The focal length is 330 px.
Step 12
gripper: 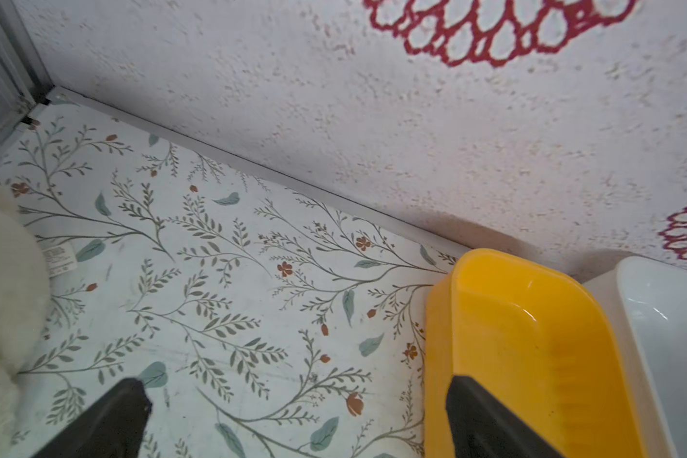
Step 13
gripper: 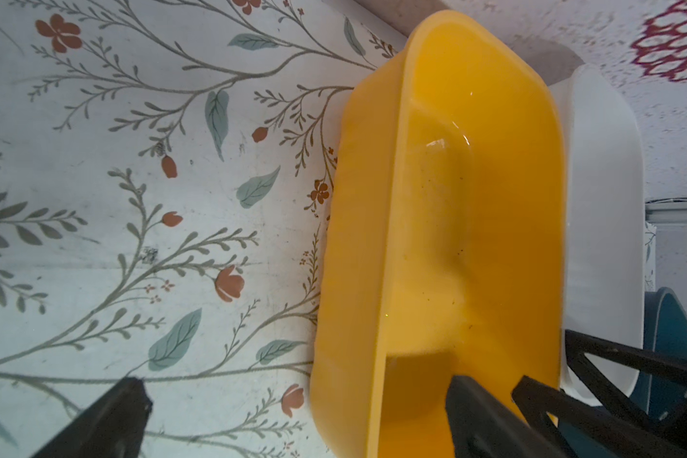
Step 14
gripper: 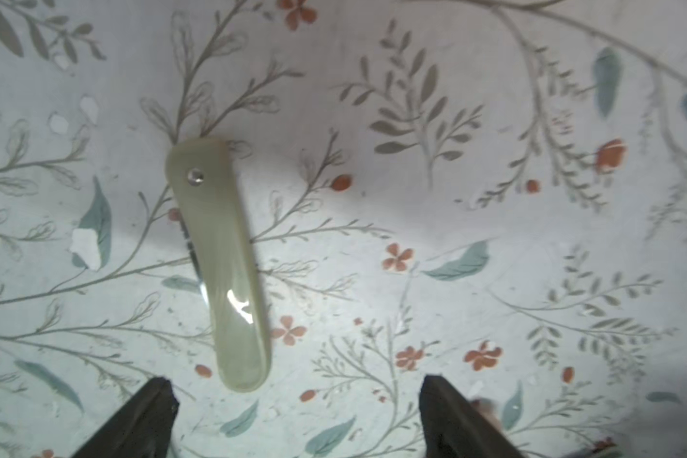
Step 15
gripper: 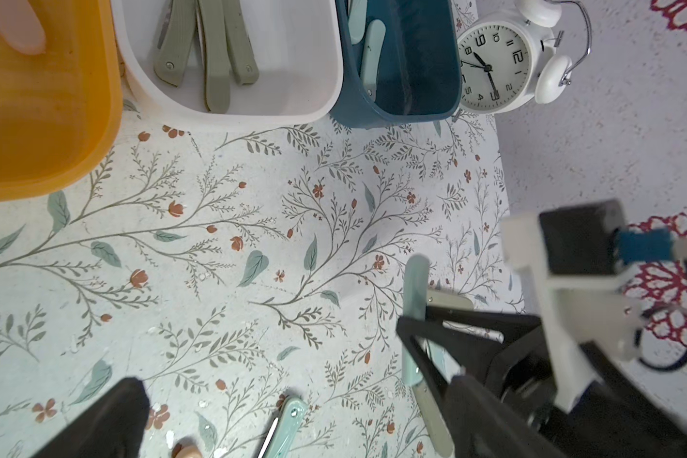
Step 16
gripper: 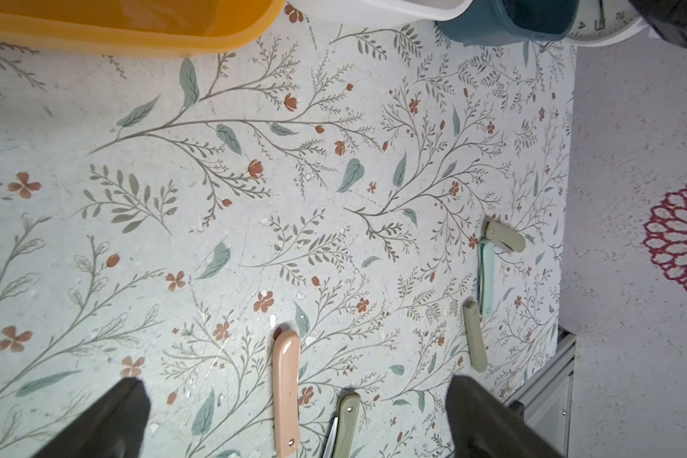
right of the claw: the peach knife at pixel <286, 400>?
No
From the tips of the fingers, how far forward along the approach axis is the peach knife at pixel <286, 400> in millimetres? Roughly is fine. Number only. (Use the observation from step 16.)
107
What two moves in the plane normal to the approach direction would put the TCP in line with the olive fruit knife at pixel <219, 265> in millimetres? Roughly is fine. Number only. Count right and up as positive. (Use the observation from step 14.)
(-34, 12)
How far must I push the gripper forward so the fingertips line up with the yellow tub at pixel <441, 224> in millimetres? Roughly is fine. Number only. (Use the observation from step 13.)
148
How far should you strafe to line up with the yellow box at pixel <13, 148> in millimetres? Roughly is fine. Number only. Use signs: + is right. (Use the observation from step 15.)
-180
